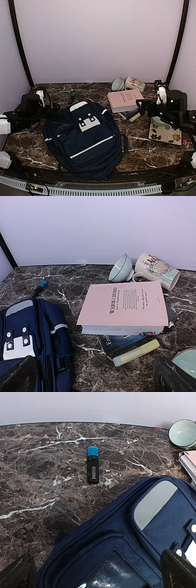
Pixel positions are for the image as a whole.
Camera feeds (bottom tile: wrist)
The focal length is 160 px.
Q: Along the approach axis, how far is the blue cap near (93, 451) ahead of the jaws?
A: 31.0 cm along the approach axis.
